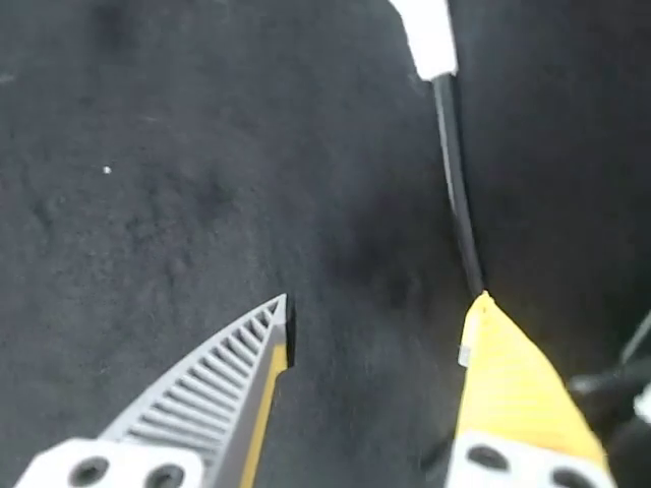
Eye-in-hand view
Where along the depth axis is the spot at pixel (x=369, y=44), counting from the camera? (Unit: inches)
Approximately 5.0 inches.
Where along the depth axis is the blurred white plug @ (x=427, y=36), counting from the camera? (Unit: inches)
Approximately 4.7 inches.
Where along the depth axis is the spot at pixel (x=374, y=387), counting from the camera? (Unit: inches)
Approximately 5.6 inches.
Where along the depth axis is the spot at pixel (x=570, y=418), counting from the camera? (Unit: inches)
Approximately 3.2 inches.
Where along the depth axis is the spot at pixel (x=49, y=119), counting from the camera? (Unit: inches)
Approximately 5.8 inches.
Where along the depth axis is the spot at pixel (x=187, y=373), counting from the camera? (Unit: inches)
Approximately 3.8 inches.
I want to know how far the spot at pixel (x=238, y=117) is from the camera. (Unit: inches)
Approximately 5.4 inches.
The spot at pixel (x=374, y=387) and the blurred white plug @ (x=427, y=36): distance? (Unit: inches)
Approximately 4.0 inches.
